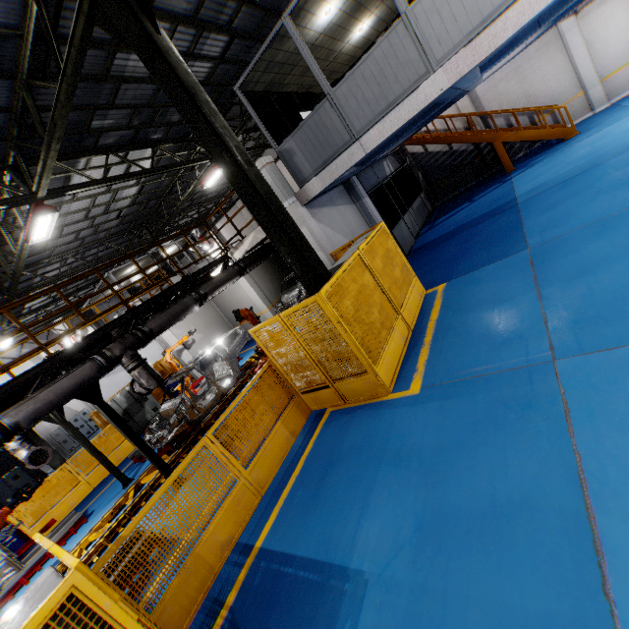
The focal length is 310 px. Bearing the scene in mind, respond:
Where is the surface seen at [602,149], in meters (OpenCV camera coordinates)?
(8.62, -4.92, 9.40)

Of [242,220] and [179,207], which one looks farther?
[242,220]

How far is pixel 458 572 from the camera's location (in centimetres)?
279

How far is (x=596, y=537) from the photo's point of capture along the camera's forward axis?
244 cm

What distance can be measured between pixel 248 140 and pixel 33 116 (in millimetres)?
12423

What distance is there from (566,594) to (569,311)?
3697 millimetres

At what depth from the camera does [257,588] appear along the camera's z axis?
393 cm

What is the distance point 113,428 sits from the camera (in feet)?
44.0

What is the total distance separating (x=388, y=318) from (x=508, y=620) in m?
4.77

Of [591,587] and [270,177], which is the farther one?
[270,177]

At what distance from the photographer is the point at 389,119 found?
23.2 feet

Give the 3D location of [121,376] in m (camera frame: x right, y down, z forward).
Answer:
(-17.66, 5.71, 28.77)

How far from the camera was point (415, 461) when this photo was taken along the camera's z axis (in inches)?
160

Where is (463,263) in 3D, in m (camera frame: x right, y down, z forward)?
(4.07, -1.38, 8.59)

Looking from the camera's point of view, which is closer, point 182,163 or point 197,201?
point 182,163

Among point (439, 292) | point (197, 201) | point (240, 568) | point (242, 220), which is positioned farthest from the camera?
point (242, 220)

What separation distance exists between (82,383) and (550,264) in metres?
9.68

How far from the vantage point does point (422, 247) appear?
12633 mm

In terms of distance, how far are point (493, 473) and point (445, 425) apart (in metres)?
0.96

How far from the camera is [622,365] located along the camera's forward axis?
346cm

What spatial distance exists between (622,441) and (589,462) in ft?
1.14

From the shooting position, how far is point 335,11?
313 inches

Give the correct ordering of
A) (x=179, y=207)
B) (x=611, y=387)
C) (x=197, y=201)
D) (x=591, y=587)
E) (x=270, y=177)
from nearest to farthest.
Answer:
(x=591, y=587)
(x=611, y=387)
(x=270, y=177)
(x=179, y=207)
(x=197, y=201)
